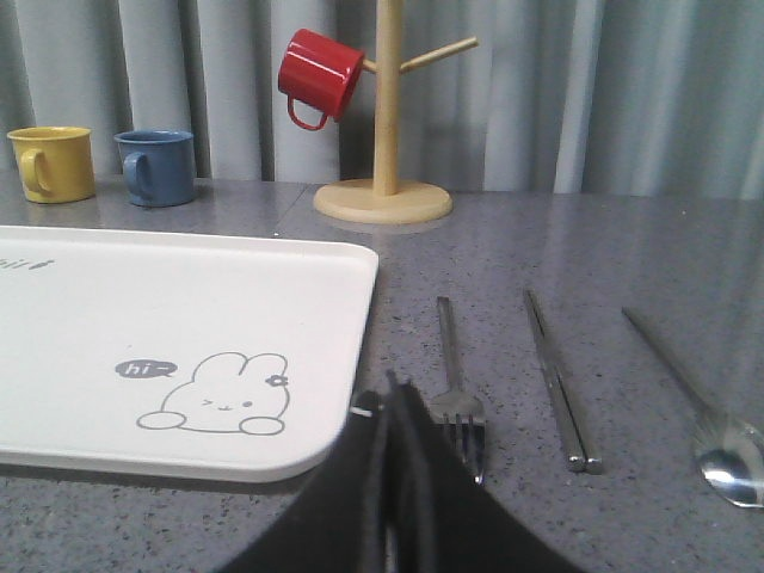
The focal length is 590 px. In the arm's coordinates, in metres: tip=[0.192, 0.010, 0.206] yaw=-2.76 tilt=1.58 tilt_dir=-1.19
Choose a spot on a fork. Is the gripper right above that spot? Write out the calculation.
Fork: pixel (454, 381)
Going straight down, the gripper lands: below the image
Offset right in the image ≈ 0.036 m
Offset up in the image ≈ 0.174 m
Image right, in the arm's axes = (cos(yaw), sin(yaw)) = (cos(-2.76), sin(-2.76)) = (-0.928, -0.372)
Image up, in the arm's axes = (-sin(yaw), cos(yaw)) = (0.372, -0.928)
Move = offset right × image right + offset up × image up = 0.036 × (-0.928, -0.372) + 0.174 × (0.372, -0.928) = (0.031, -0.175) m
Target = tip + move = (0.192, 0.010) + (0.031, -0.175) = (0.223, -0.165) m
Distance to move = √(0.031² + (-0.175)²) = 0.178 m
Lined up (within 0.02 m)? 0.178 ≥ 0.02, so no
